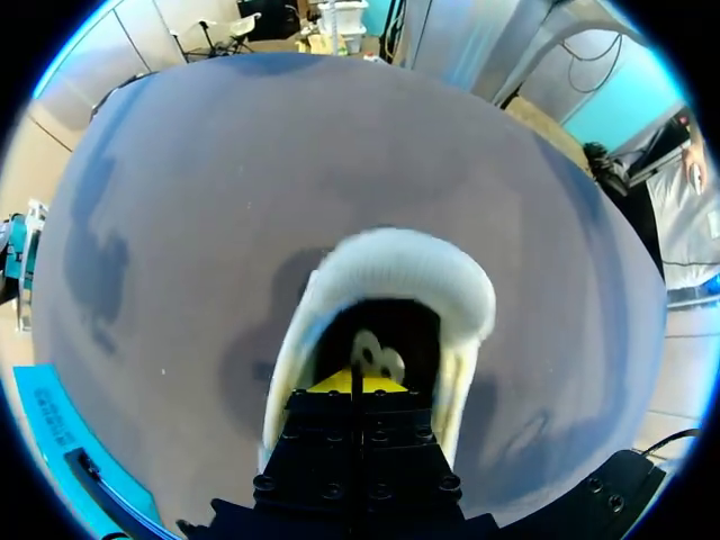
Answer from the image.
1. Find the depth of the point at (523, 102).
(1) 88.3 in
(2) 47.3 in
(2) 47.3 in
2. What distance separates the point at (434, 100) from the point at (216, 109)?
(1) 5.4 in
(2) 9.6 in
(2) 9.6 in
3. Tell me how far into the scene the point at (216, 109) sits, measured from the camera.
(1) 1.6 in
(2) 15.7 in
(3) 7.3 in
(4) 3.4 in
(3) 7.3 in
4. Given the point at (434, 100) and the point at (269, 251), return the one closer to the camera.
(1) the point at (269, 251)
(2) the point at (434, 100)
(1) the point at (269, 251)
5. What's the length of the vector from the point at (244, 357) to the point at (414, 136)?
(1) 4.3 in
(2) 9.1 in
(2) 9.1 in
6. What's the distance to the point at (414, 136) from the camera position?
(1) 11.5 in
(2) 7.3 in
(2) 7.3 in
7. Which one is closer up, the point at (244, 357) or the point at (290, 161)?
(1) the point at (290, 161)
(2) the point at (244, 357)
(2) the point at (244, 357)
